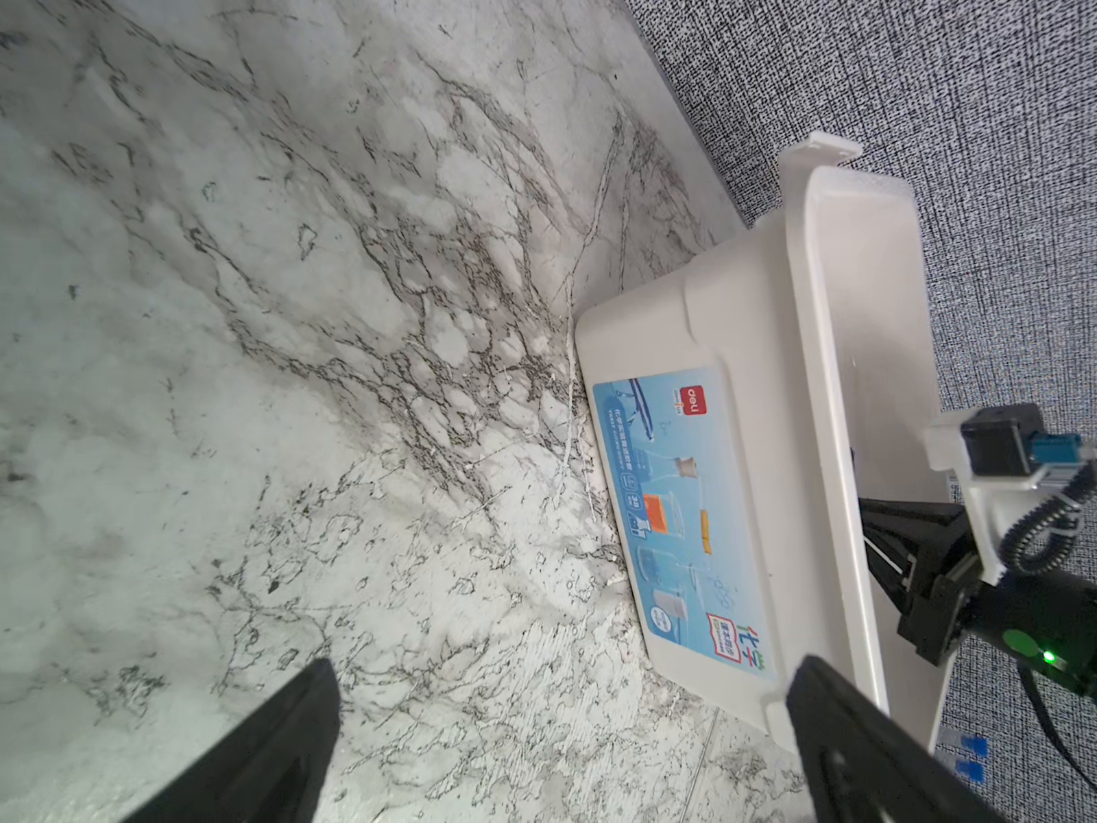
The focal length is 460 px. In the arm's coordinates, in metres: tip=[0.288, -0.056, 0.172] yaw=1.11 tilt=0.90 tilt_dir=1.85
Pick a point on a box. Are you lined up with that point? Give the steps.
Box: at (762, 341)
Where the gripper would land if it went straight down: (317, 564)
Error right in the picture ≈ 0.151 m
Error up in the picture ≈ 0.097 m
Picture right, in the arm's axes = (cos(yaw), sin(yaw)) = (cos(1.11), sin(1.11)) = (0.445, 0.896)
Picture up, in the arm's axes = (-sin(yaw), cos(yaw)) = (-0.896, 0.445)
Move = error right × picture right + error up × picture up = 0.151 × (0.445, 0.896) + 0.097 × (-0.896, 0.445) = (-0.020, 0.178) m
Goal = tip + move = (0.288, -0.056) + (-0.020, 0.178) = (0.268, 0.122) m
Length of the move = √((-0.020)² + 0.178²) = 0.179 m
Lined up (within 0.02 m)? 0.179 ≥ 0.02, so no
